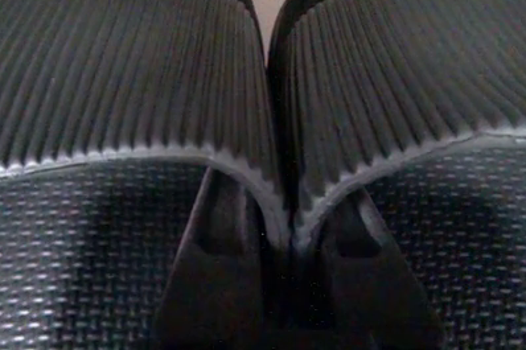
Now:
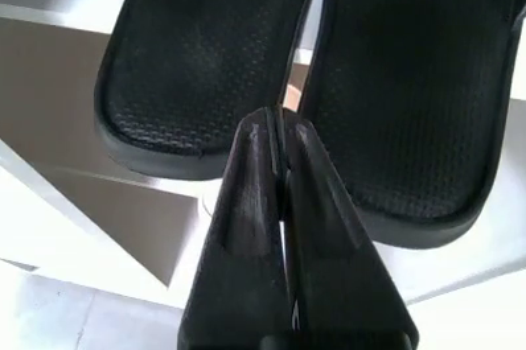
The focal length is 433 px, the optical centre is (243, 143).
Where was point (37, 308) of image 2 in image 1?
out of view
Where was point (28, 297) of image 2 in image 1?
out of view
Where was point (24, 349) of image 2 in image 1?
out of view
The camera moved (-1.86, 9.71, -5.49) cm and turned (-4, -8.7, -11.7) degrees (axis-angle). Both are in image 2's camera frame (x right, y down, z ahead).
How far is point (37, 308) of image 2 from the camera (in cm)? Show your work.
Same point in image 1: out of view, so can't triangulate
Depth ≈ 75.5 cm
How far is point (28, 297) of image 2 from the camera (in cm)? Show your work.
Same point in image 1: out of view, so can't triangulate
Depth ≈ 76.4 cm
